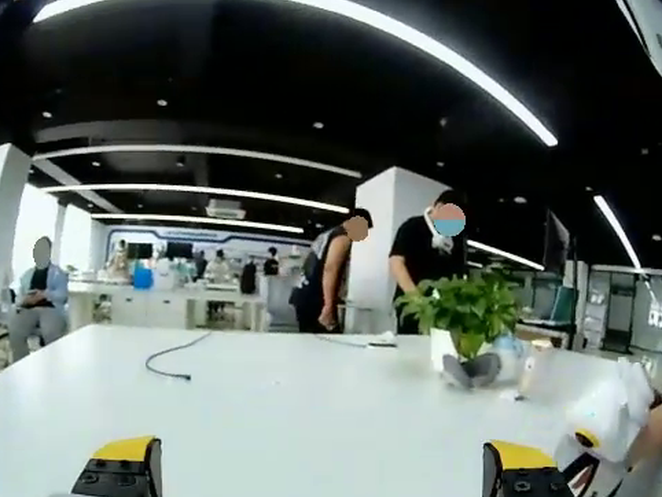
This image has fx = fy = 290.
Along the camera's viewing axis, pixel (315,173) is 4.456 m out.
When the potted green plant @ (470,313) and the table @ (283,398) are compared by distance to the camera, the closer is the table.
The camera sees pixel (491,396) at a depth of 0.562 m.
Comparing pixel (374,408) with pixel (143,120), the nearer to the camera is pixel (374,408).
The distance of the table @ (283,398) from pixel (491,396) is about 0.494 m.
The nearer to the camera, of pixel (385,294) and pixel (313,350), is pixel (313,350).
distance from the potted green plant @ (470,313) to pixel (143,120) is roughly 3.555 m
